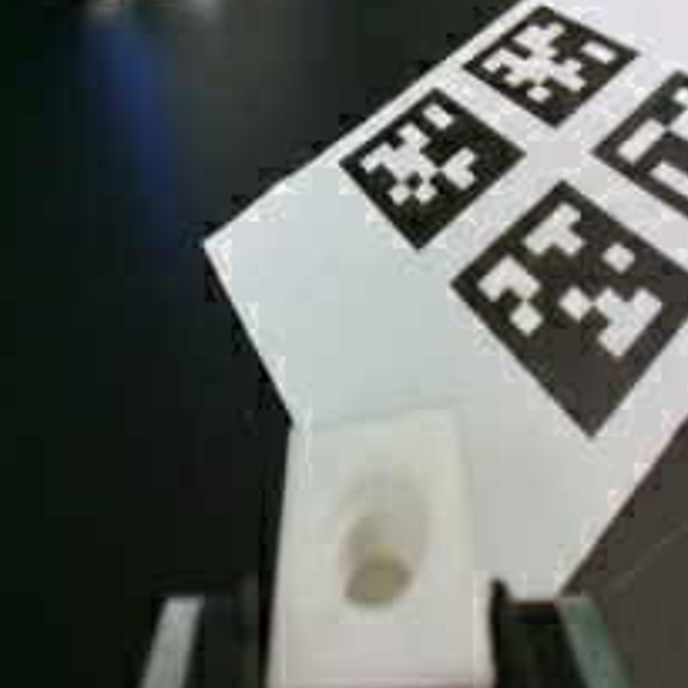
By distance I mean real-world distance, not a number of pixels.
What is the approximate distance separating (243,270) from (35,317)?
7.3 centimetres

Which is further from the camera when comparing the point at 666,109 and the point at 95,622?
the point at 666,109

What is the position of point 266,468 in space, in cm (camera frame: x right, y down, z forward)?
(-2.0, 1.8, 13.4)

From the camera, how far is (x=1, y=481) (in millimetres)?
147

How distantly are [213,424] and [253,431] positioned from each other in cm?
1.2

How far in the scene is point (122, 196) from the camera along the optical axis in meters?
0.215

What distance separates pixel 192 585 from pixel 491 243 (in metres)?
0.103

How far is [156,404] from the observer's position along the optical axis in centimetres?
15.2

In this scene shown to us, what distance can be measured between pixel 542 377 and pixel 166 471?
98mm

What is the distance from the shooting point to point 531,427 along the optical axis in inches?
5.00

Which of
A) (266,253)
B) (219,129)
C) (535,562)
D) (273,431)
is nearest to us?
(535,562)

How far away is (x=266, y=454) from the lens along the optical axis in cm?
13.6

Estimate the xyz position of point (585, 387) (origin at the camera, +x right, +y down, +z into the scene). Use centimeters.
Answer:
(5.9, 0.6, 13.0)

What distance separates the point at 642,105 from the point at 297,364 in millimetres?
134

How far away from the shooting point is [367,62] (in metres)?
0.239

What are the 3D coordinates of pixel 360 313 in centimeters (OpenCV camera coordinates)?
(0.5, -0.5, 15.7)

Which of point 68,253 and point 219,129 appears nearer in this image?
point 68,253

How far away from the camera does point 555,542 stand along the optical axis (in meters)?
0.112

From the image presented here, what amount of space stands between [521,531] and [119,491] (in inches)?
3.93

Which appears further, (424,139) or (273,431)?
(424,139)

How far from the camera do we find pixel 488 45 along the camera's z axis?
0.229 meters

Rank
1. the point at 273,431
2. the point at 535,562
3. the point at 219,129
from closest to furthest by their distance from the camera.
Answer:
the point at 535,562
the point at 273,431
the point at 219,129

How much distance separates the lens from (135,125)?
0.245m
